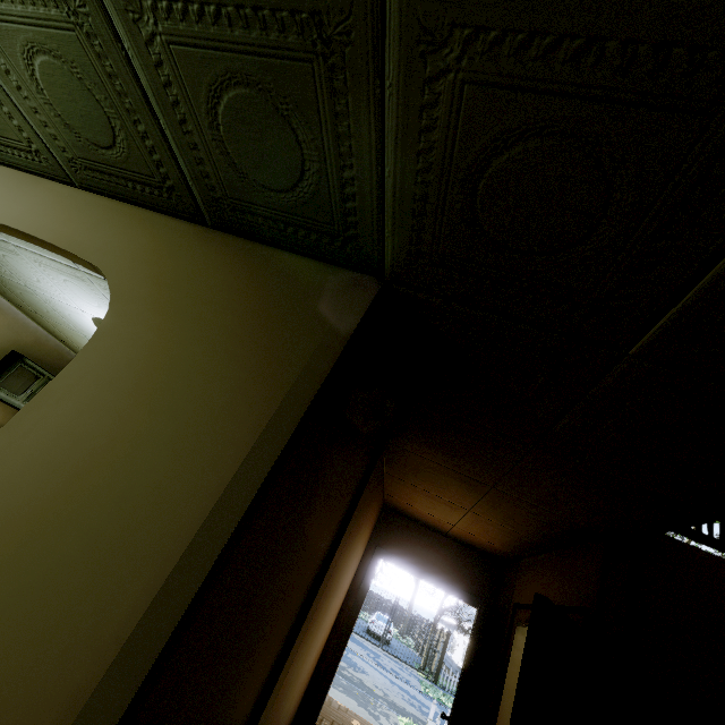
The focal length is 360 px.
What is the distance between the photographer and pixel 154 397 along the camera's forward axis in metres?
1.38

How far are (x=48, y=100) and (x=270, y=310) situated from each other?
1446mm

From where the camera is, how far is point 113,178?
194 centimetres

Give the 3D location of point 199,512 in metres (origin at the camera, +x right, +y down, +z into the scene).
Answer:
(-0.51, 0.47, 1.14)

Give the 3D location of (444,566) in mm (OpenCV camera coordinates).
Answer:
(1193, 2970, 5266)

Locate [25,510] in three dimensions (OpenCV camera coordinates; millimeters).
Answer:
(-1089, 478, 1172)

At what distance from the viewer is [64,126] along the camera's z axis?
178cm

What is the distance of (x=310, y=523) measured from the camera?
1.94m

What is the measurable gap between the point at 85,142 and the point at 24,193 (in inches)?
30.8

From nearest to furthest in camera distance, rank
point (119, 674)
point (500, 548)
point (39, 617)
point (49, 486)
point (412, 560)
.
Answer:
point (119, 674) → point (39, 617) → point (49, 486) → point (500, 548) → point (412, 560)

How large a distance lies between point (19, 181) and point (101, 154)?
3.10 ft

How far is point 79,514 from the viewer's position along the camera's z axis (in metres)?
1.16

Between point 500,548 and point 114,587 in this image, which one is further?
point 500,548

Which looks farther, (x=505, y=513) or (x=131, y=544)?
(x=505, y=513)

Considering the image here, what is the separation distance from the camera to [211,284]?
1689 millimetres

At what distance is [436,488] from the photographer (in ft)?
12.4

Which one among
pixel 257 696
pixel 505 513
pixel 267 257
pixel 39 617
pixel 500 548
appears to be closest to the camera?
pixel 39 617

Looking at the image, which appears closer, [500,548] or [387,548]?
[500,548]

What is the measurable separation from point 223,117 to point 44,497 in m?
1.45

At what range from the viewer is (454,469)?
3.12 meters

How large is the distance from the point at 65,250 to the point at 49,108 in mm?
651

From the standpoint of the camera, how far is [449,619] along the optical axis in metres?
30.4

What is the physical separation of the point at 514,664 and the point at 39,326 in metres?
8.92
